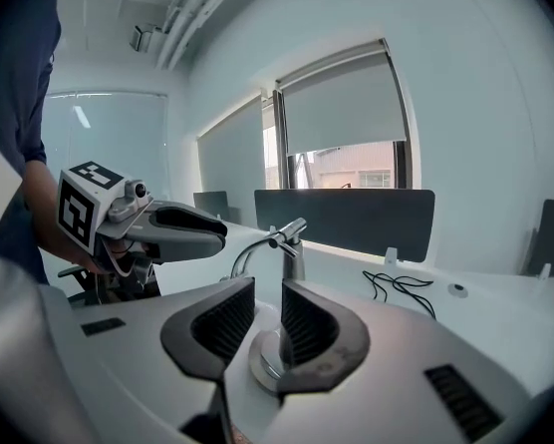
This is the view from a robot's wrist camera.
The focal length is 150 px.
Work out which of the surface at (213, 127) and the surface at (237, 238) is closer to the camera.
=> The surface at (237, 238)
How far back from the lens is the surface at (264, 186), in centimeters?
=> About 109.1 cm
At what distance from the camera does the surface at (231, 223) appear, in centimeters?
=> About 114.5 cm
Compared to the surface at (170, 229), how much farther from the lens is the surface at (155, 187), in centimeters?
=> About 138.9 cm
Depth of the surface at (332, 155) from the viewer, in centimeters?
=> About 106.2 cm
